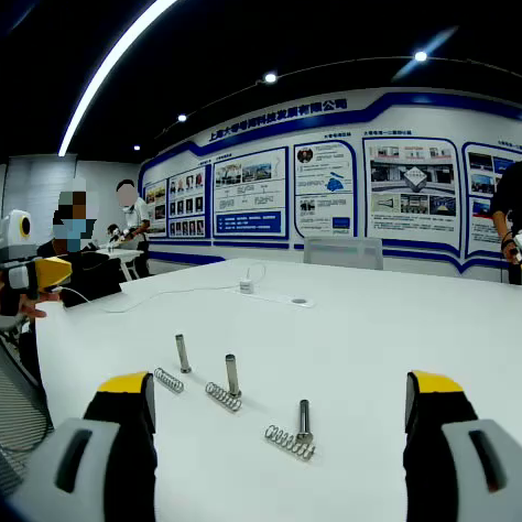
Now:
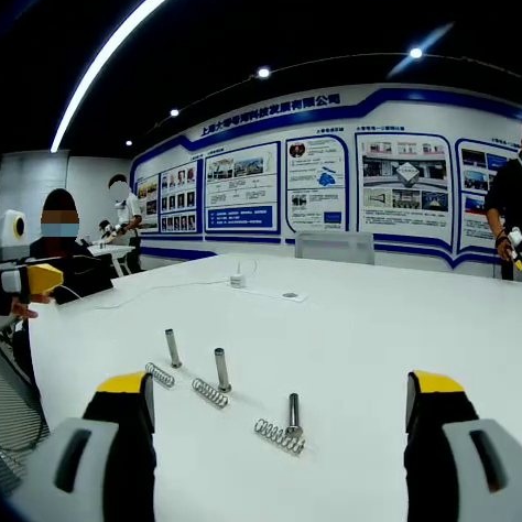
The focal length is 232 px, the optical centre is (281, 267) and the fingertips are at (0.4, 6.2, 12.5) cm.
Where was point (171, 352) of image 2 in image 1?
[180, 358]
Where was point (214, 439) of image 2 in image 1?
[224, 445]
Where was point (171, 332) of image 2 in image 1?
[181, 337]
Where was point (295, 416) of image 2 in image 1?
[306, 423]
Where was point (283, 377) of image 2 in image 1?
[292, 383]
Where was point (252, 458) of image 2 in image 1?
[260, 463]
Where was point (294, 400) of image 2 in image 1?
[305, 407]
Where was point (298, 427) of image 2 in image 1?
[309, 434]
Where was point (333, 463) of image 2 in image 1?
[341, 468]
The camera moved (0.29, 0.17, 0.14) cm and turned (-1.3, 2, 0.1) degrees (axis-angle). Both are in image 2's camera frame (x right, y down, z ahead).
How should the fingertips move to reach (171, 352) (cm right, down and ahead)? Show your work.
In image 1: (180, 358)
Lens distortion: too large to triangulate
Depth: about 28.4 cm
Right of the camera: about -15.5 cm
Down from the camera: about 12.0 cm
From the fingertips = (right, down, depth) - fingertips = (-15.5, 12.0, 28.4) - (0.4, 6.2, 12.5) = (-15.9, 5.8, 15.9) cm
Between the fingers? no
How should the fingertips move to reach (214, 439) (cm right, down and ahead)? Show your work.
In image 1: (224, 445)
Lens distortion: too large to triangulate
Depth: about 17.2 cm
Right of the camera: about -6.5 cm
Down from the camera: about 16.7 cm
From the fingertips = (right, down, depth) - fingertips = (-6.5, 16.7, 17.2) - (0.4, 6.2, 12.5) = (-6.9, 10.5, 4.7) cm
Between the fingers? no
